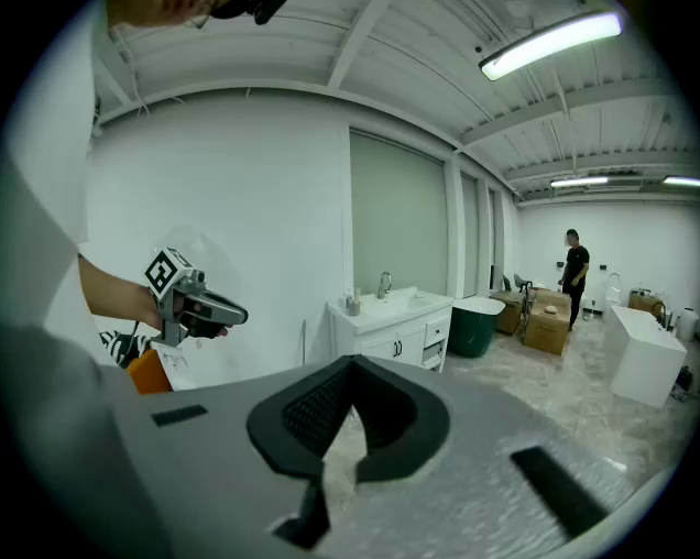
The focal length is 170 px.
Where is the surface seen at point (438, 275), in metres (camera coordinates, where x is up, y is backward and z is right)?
(0.048, -2.148, 1.227)

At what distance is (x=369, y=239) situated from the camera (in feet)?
5.366

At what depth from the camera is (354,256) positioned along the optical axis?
1.594 m

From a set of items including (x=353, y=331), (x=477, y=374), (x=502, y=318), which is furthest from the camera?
(x=502, y=318)

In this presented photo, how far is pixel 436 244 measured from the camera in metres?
2.068

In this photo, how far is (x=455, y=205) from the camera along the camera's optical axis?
198.4cm

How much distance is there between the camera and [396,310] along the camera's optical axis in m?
1.542

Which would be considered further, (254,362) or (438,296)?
(438,296)

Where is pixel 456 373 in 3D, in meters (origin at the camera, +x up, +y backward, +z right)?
(-0.987, -1.433, 1.098)

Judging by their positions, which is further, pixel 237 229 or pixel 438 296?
pixel 438 296

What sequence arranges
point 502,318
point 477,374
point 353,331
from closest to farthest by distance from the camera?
1. point 353,331
2. point 477,374
3. point 502,318

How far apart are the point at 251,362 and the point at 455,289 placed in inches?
101.17

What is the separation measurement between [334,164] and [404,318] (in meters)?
1.382

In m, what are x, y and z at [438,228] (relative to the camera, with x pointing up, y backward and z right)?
(0.695, -2.057, 1.210)

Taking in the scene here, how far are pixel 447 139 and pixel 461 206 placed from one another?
949 mm

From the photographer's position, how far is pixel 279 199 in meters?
1.148

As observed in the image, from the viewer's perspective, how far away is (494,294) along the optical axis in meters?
2.348

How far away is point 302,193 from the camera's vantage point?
1.209 meters

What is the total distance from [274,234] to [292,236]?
134 mm

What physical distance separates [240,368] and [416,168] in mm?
2871

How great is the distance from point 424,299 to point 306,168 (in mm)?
1545

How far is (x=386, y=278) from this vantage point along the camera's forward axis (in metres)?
1.488

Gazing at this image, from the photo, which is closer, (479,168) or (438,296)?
(438,296)
